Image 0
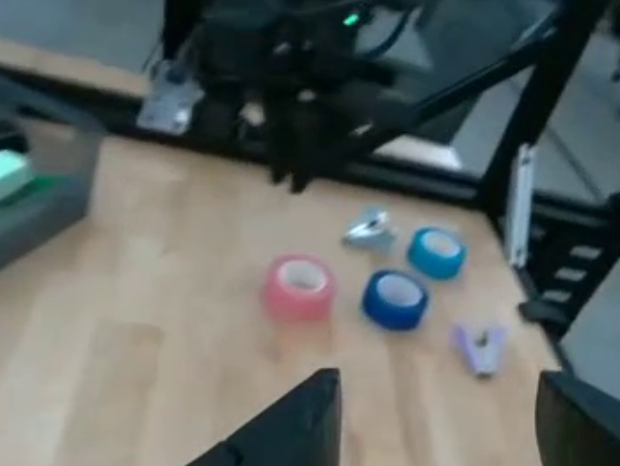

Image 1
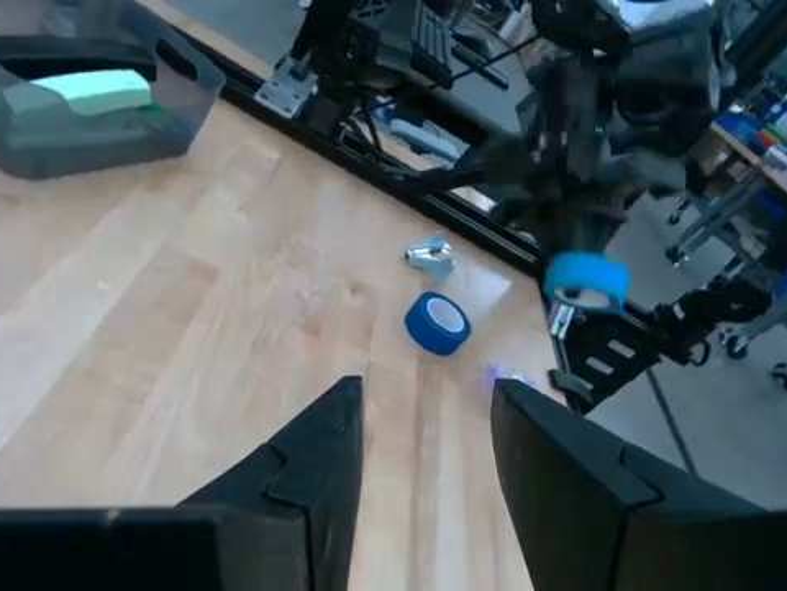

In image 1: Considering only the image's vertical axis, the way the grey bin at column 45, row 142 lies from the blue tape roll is up.
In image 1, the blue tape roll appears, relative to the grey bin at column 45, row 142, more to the right.
